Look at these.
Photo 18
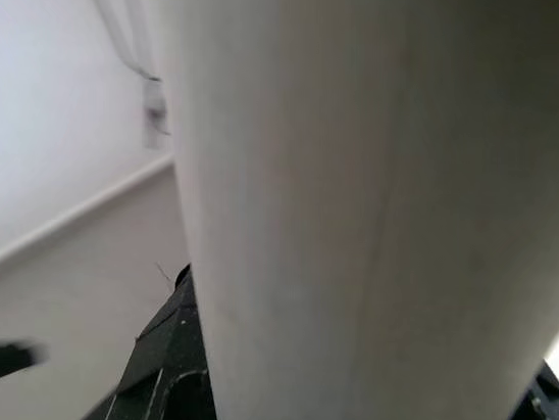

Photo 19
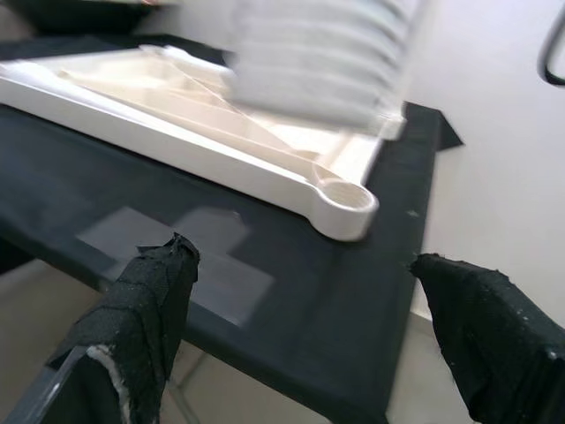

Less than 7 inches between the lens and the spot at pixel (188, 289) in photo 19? yes
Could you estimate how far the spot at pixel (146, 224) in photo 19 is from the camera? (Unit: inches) ~12.2 inches
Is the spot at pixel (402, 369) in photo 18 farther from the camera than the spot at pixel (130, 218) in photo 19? no
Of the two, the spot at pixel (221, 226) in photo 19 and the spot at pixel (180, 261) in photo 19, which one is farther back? the spot at pixel (221, 226) in photo 19
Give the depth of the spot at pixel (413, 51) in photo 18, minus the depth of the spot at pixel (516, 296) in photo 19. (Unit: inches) -1.3 inches
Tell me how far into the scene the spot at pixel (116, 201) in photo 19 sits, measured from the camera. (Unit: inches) ~13.1 inches
